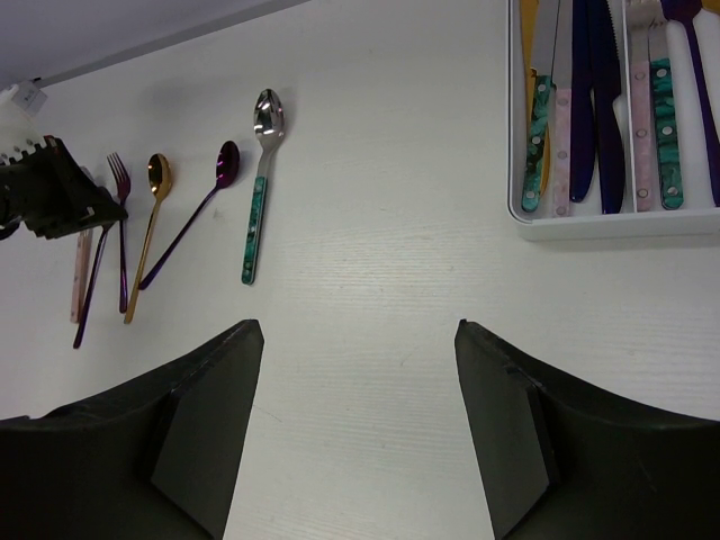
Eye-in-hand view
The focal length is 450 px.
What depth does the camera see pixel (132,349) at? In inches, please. 20.0 in
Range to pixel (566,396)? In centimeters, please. 8.1 cm
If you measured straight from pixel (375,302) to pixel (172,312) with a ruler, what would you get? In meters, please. 0.244 m
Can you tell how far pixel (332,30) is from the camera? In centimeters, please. 48.5 cm
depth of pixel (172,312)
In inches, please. 19.4 in
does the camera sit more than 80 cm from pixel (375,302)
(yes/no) No
